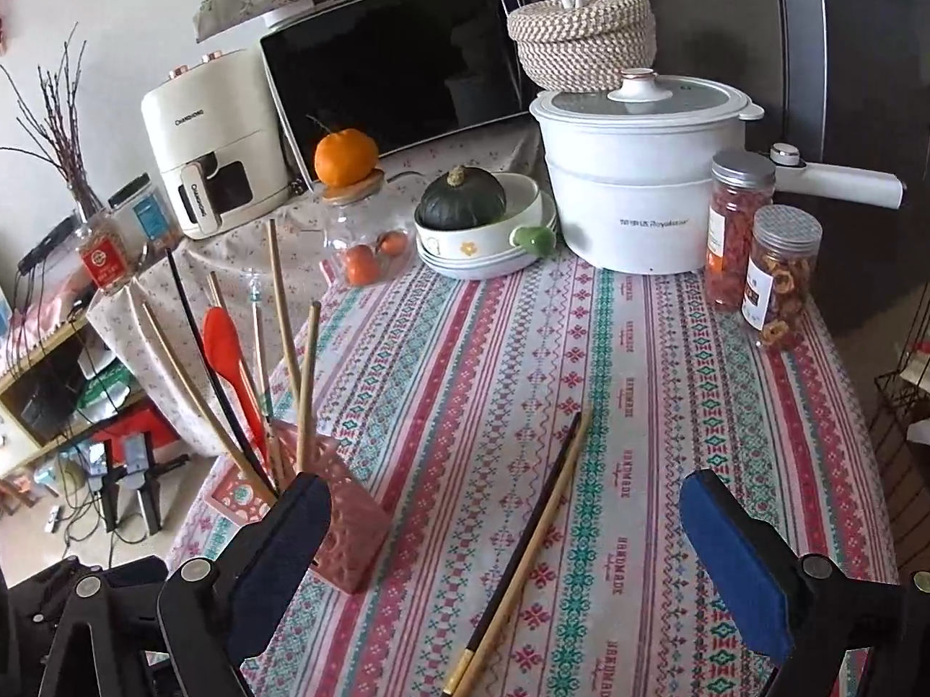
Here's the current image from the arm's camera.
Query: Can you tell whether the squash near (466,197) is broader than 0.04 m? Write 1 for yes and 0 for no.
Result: 1
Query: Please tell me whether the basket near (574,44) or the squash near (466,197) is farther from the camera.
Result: The squash.
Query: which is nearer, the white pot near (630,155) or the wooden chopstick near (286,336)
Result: The wooden chopstick.
